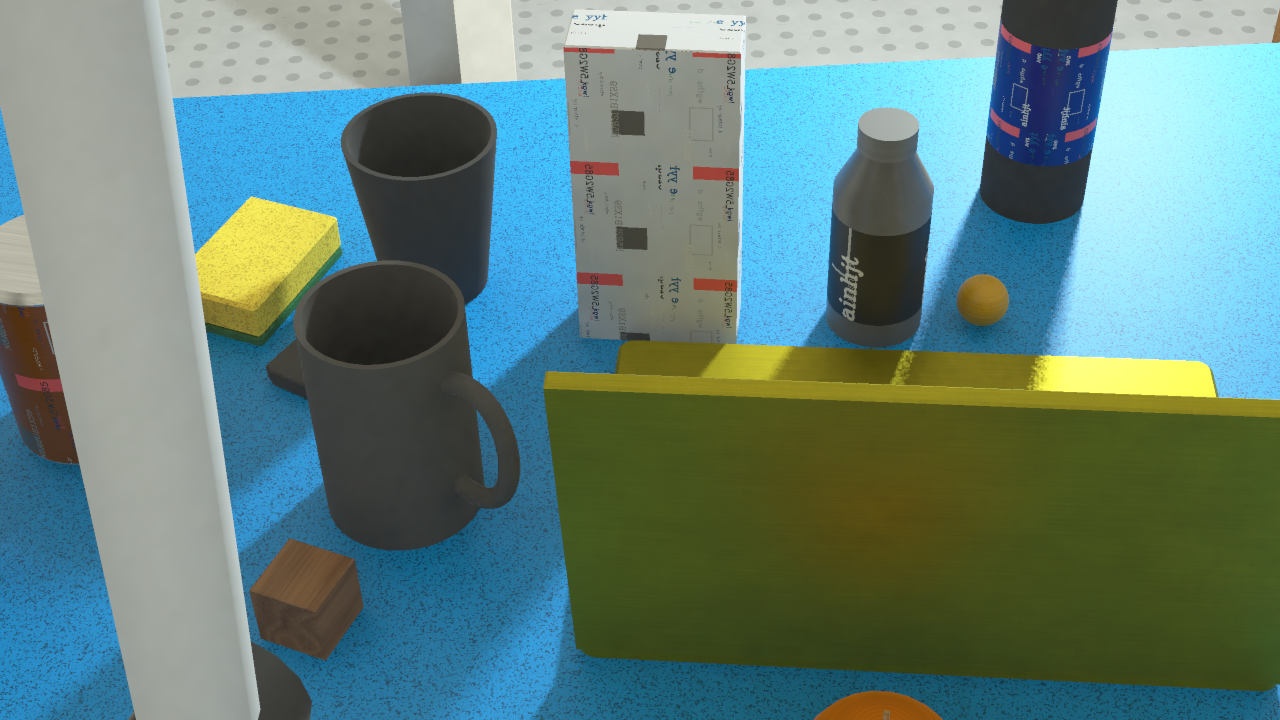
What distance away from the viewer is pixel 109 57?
1.340 ft

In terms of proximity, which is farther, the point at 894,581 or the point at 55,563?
the point at 55,563

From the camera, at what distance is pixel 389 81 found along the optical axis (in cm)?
268.5

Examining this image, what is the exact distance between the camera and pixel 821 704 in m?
0.78

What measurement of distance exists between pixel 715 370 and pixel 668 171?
10.8cm

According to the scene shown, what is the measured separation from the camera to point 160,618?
53.6cm

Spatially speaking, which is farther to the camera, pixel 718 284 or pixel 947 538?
pixel 718 284

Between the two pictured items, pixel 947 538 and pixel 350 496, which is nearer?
pixel 947 538

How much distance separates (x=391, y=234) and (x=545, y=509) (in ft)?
0.58

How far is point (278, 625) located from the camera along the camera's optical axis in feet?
2.64

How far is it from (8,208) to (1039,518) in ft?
2.18

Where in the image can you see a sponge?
[263,267]

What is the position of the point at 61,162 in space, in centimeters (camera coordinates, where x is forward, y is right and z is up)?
(42.3, -13.5, 4.6)

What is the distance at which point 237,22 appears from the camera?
9.264ft

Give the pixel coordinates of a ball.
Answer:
(982,300)

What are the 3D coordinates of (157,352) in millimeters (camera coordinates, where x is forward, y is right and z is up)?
(469, -125, 2)

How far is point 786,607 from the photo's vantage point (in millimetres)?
757

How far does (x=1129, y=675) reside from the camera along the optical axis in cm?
77.9

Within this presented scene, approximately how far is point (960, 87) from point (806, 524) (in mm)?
517
